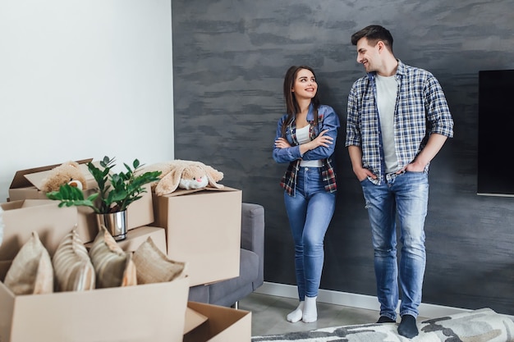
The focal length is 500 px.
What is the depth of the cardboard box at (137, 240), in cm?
195.4
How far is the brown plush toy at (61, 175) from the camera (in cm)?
200.2
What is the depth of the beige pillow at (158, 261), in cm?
125.1
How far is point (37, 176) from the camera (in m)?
2.19
